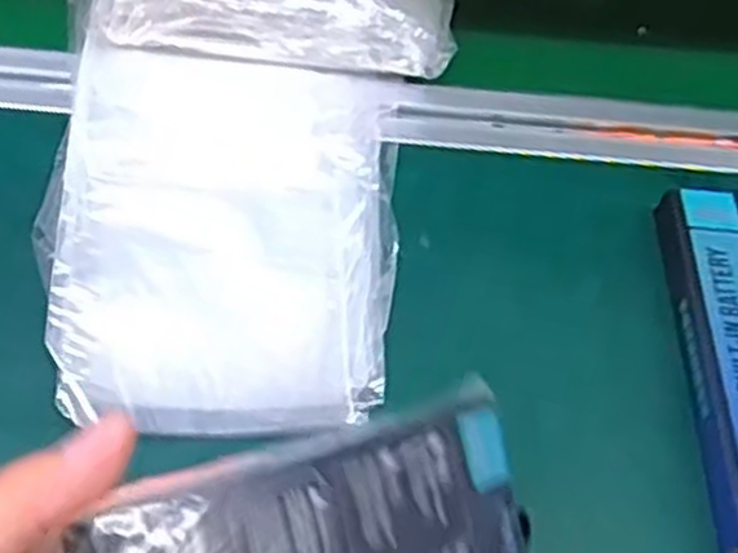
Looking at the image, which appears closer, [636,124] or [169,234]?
[169,234]

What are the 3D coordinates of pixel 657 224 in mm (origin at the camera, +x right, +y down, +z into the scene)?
(125, -23, 457)

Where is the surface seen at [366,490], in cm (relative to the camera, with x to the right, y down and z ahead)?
(-0.2, 6.3, 28.2)

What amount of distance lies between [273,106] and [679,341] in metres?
0.209

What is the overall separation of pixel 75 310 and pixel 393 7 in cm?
21.0

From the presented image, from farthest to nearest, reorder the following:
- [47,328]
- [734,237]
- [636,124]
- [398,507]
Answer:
[636,124] > [734,237] > [47,328] > [398,507]

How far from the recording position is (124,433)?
7.81 inches

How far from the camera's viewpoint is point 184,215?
42.0 centimetres

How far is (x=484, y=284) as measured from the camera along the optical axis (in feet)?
1.425

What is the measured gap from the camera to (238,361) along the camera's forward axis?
1.267 feet

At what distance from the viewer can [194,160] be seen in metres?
0.436

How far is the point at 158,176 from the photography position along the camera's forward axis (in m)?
0.425

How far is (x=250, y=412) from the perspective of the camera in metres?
0.372

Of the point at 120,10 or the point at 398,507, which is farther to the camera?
the point at 120,10

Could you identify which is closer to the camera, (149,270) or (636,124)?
(149,270)

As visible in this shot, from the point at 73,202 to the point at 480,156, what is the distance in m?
0.192

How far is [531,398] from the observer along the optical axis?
16.16 inches

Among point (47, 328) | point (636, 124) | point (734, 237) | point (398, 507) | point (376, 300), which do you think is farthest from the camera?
point (636, 124)

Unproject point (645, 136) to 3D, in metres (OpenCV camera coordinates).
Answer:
(0.133, -0.069, 0.510)

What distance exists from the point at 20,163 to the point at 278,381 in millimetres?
158

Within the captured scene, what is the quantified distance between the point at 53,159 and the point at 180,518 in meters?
0.241

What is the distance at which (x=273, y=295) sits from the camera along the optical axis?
40.8cm

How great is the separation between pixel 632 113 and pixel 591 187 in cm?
7.7
